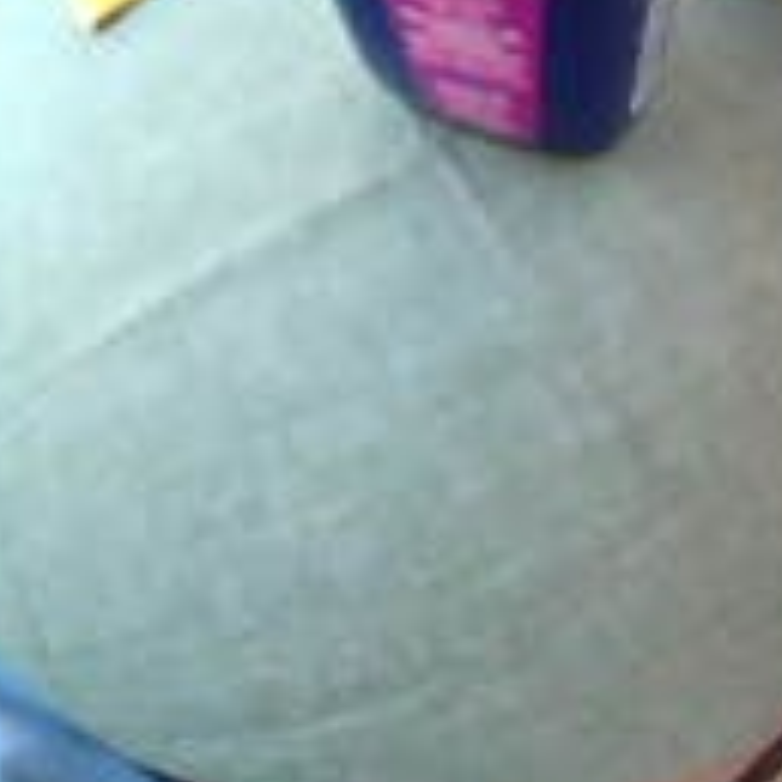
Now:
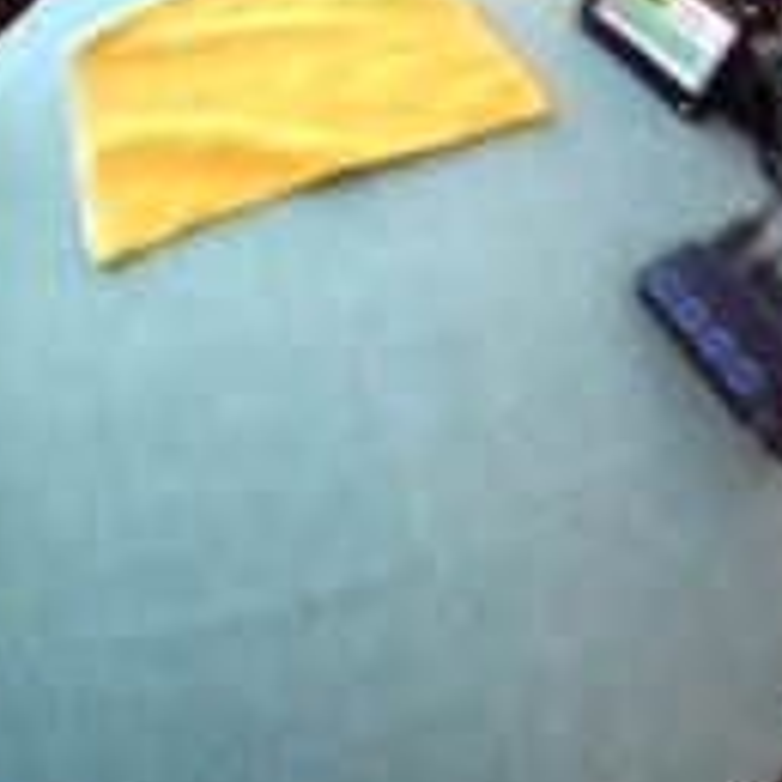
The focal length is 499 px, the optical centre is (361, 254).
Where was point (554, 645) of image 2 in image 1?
[646, 219]
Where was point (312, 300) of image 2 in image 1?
out of view
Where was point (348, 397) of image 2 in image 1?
[335, 24]
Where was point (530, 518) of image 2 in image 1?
hidden
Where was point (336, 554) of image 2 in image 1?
[341, 155]
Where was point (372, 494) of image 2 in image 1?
[373, 88]
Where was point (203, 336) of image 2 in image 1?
[188, 32]
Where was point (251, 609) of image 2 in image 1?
[250, 246]
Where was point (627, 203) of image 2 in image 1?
out of view
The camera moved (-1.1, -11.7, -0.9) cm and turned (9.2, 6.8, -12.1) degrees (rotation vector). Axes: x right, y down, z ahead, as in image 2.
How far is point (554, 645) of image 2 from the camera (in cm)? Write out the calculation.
Same point in image 1: (646, 219)
Lens distortion: too large to triangulate
Depth by eye ~ 13.4 cm
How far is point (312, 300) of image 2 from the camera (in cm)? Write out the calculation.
Same point in image 1: out of view, so can't triangulate
Depth by eye ~ 21.8 cm
